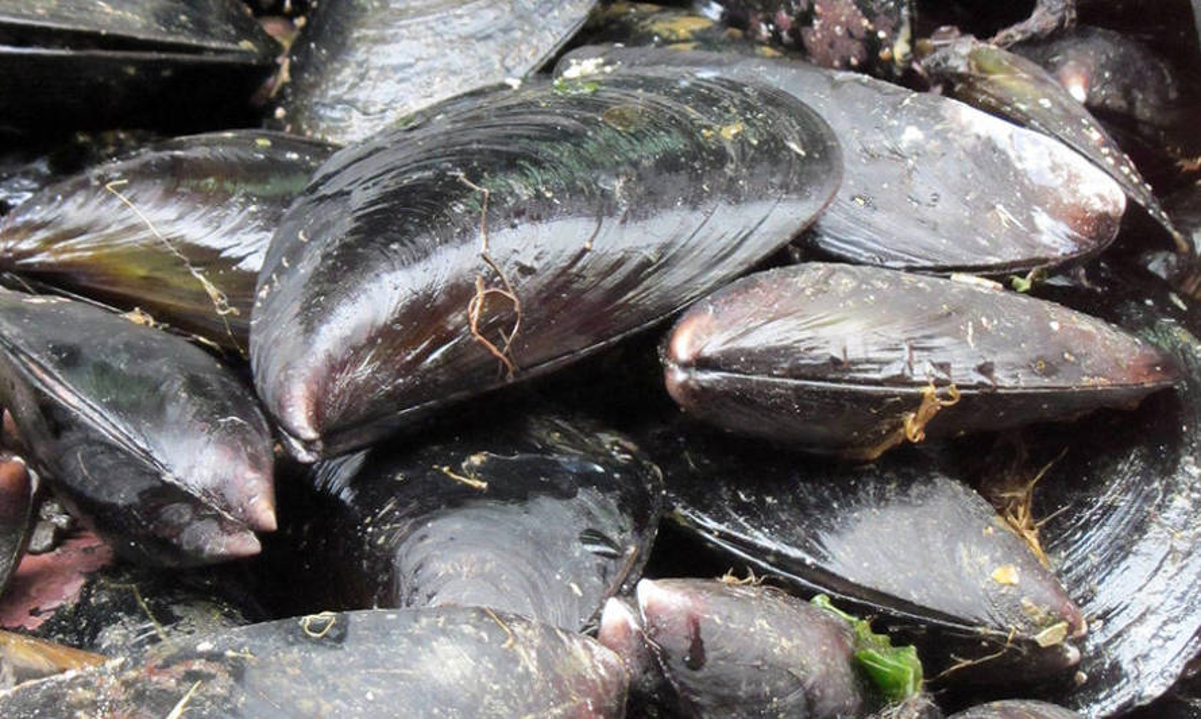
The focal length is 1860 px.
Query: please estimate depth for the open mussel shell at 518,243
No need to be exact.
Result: 20cm
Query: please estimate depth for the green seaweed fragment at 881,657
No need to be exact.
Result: 19cm
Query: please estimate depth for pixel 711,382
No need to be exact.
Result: 19cm
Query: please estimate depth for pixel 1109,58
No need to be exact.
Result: 24cm
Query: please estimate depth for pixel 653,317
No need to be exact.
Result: 20cm
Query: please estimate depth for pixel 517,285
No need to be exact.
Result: 19cm
